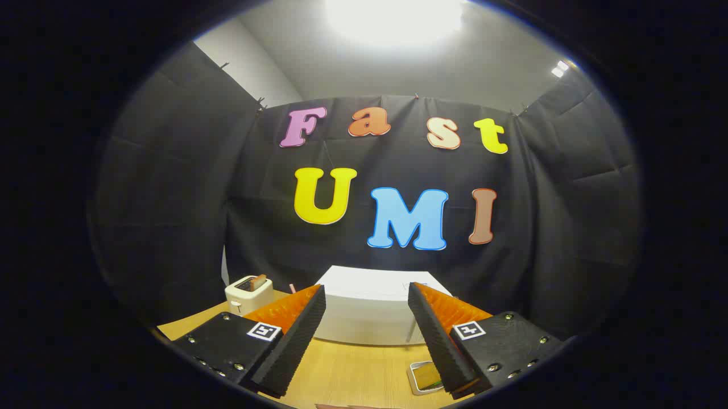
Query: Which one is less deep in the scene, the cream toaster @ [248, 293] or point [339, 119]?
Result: Should be the cream toaster @ [248, 293].
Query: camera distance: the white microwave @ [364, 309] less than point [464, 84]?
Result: yes
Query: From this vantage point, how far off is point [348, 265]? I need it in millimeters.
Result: 797 mm.
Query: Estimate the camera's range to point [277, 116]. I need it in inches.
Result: Looks like 35.6 in.
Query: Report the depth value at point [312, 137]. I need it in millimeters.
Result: The camera is 876 mm from point [312, 137].
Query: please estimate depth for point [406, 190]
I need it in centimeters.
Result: About 80.1 cm from the camera.
